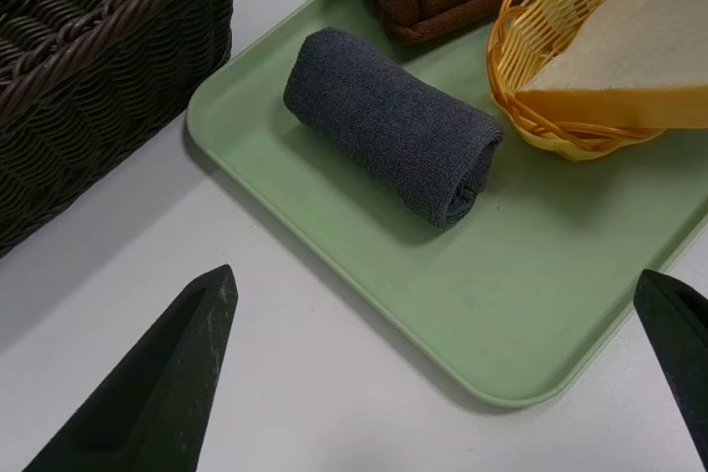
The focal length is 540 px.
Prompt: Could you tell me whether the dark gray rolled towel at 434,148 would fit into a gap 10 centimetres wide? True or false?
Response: true

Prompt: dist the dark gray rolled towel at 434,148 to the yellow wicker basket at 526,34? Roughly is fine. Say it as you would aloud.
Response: nine centimetres

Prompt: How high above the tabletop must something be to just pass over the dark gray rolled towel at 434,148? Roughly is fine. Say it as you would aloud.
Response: five centimetres

